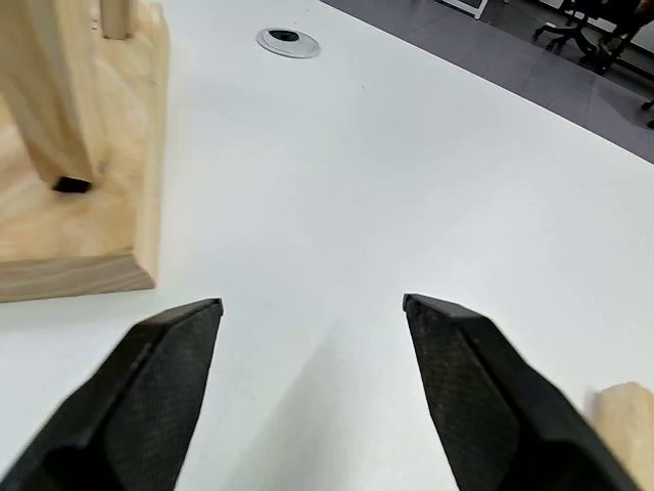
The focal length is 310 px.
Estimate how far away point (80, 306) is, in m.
0.125
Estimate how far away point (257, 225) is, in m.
0.166
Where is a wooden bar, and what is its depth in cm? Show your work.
Pixel: (119, 14)
Opposite edges: (100, 19), (136, 19)
Size in pixels = 136 − 100 = 36 px
True size ≈ 2.3 cm
Depth = focal length × true size / size in pixels = 310 × 2.3 / 36 = 19.8 cm
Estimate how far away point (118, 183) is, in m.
0.136
